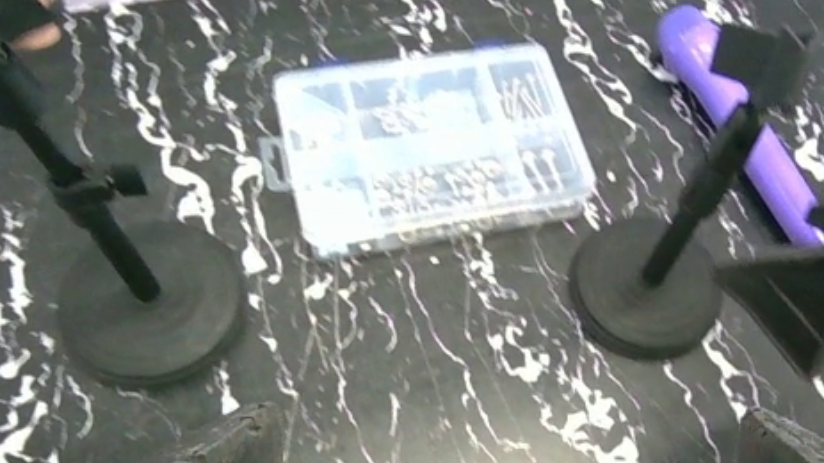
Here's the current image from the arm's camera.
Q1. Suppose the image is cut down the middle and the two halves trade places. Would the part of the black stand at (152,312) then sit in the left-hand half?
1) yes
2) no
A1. 2

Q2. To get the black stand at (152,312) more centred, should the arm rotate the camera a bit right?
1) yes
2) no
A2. 2

